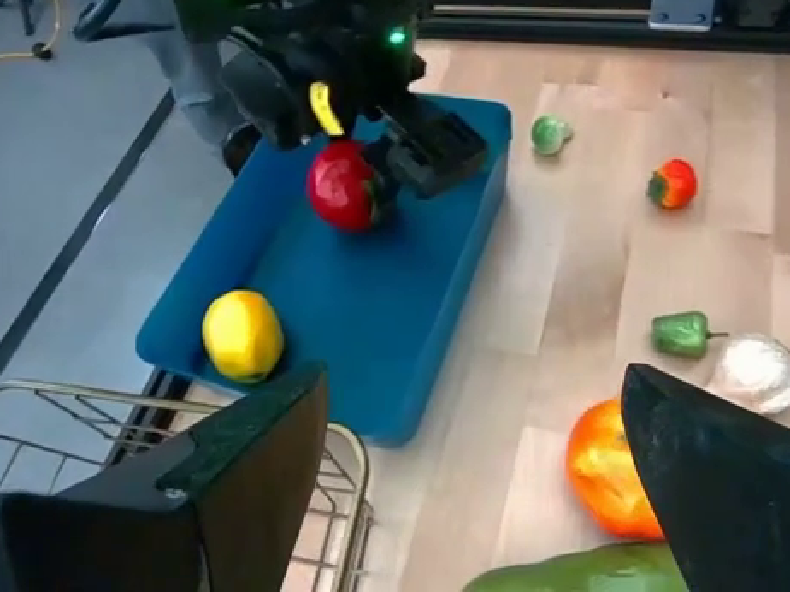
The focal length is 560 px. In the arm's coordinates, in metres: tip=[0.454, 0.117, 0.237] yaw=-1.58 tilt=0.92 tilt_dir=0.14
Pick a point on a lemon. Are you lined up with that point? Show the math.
Lemon: pixel (241, 327)
Where the gripper would land, going straight down: (534, 547)
Gap right in the picture ≈ -0.177 m
Gap up in the picture ≈ 0.131 m
Picture right, in the arm's axes = (cos(yaw), sin(yaw)) = (cos(-1.58), sin(-1.58)) = (-0.009, -1.000)
Picture up, in the arm's axes = (-sin(yaw), cos(yaw)) = (1.000, -0.009)
Move = gap right * picture right + gap up * picture up = -0.177 * (-0.009, -1.000) + 0.131 * (1.000, -0.009) = (0.133, 0.176) m
New position = tip + move = (0.454, 0.117) + (0.133, 0.176) = (0.587, 0.293) m
Length of the move = sqrt(0.133^2 + 0.176^2) = 0.221 m
Lined up (within 0.02 m)? 0.221 >= 0.02, so no
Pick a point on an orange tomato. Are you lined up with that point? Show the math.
Orange tomato: pixel (602, 473)
Where the gripper would land, going straight down: (534, 547)
Gap right in the picture ≈ 0.039 m
Gap up in the picture ≈ 0.027 m
Picture right, in the arm's axes = (cos(yaw), sin(yaw)) = (cos(-1.58), sin(-1.58)) = (-0.009, -1.000)
Picture up, in the arm's axes = (-sin(yaw), cos(yaw)) = (1.000, -0.009)
Move = gap right * picture right + gap up * picture up = 0.039 * (-0.009, -1.000) + 0.027 * (1.000, -0.009) = (0.027, -0.039) m
New position = tip + move = (0.454, 0.117) + (0.027, -0.039) = (0.481, 0.078) m
Length of the move = sqrt(0.027^2 + (-0.039)^2) = 0.047 m
Lined up (within 0.02 m)? 0.047 >= 0.02, so no
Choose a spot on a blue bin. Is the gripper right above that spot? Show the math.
Blue bin: pixel (366, 291)
Where the gripper would land, going straight down: (534, 547)
Gap right in the picture ≈ -0.108 m
Gap up in the picture ≈ 0.179 m
Picture right, in the arm's axes = (cos(yaw), sin(yaw)) = (cos(-1.58), sin(-1.58)) = (-0.009, -1.000)
Picture up, in the arm's axes = (-sin(yaw), cos(yaw)) = (1.000, -0.009)
Move = gap right * picture right + gap up * picture up = -0.108 * (-0.009, -1.000) + 0.179 * (1.000, -0.009) = (0.180, 0.106) m
New position = tip + move = (0.454, 0.117) + (0.180, 0.106) = (0.634, 0.223) m
Length of the move = sqrt(0.180^2 + 0.106^2) = 0.209 m
Lined up (within 0.02 m)? 0.209 >= 0.02, so no
